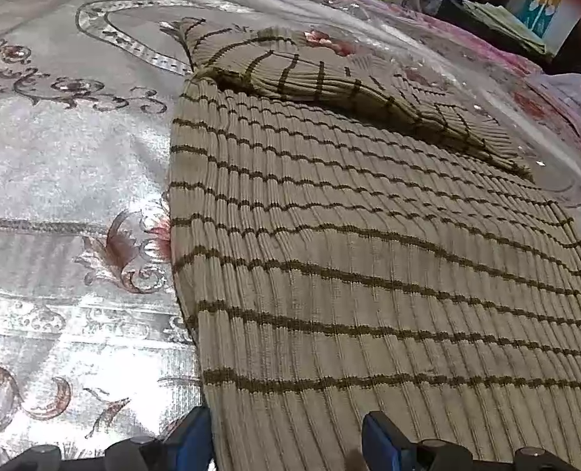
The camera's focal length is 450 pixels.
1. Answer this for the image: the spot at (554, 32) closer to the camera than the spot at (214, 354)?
No
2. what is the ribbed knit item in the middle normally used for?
It looks like a piece of clothing, so it's normally worn on the body.
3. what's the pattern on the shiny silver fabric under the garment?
It has reddish floral motifs and curling scrollwork.
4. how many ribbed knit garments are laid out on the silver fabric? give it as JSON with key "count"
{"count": 1}
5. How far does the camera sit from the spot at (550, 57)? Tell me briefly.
It's roughly 1485 mm from the lens.
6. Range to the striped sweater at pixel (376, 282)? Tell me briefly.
About 229 mm.
